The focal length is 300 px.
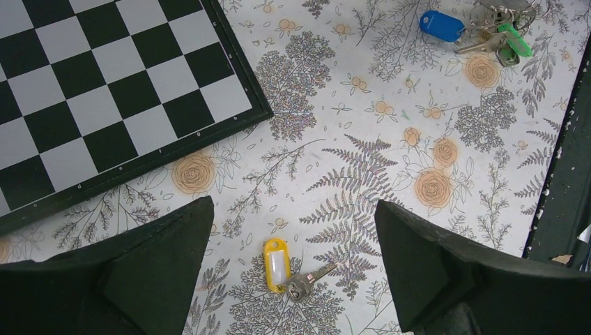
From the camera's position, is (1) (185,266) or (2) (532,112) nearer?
(1) (185,266)

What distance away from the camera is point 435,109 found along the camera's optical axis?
31.8 cm

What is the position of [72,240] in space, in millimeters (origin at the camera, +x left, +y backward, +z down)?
(198, -260, 61)

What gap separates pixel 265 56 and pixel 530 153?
303mm

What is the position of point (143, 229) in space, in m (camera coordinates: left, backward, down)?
(0.051, -0.100, 0.020)

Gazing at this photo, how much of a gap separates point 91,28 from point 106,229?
7.13 inches

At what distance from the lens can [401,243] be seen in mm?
115

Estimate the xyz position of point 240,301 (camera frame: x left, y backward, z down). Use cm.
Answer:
(5.1, -26.9, 11.8)

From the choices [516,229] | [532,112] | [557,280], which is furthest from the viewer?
[532,112]

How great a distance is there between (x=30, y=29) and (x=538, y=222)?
52.2 cm

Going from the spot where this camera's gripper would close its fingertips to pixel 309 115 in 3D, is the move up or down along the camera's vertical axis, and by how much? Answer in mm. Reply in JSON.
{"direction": "up", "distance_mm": 74}

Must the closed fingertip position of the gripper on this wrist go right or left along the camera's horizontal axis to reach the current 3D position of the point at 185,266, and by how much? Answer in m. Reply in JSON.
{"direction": "left", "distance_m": 0.041}

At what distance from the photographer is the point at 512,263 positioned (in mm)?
72

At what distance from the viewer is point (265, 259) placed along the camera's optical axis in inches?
10.68

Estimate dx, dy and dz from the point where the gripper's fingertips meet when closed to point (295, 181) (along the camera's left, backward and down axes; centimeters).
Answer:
(0.0, -14.1, -0.9)

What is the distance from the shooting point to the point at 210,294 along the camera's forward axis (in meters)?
0.267

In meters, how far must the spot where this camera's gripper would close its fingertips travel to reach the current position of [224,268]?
0.154

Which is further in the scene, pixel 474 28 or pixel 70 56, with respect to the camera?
pixel 474 28

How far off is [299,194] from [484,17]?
29.1 cm

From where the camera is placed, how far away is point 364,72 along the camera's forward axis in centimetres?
31.4

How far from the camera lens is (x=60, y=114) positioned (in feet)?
0.833

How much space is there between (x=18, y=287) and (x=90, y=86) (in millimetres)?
268

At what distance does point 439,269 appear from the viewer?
84mm

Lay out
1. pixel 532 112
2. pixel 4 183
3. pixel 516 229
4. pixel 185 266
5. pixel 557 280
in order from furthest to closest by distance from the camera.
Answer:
pixel 532 112
pixel 516 229
pixel 4 183
pixel 185 266
pixel 557 280

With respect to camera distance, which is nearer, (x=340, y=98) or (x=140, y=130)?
(x=140, y=130)

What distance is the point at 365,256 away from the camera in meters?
0.287

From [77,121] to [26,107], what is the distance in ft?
0.138
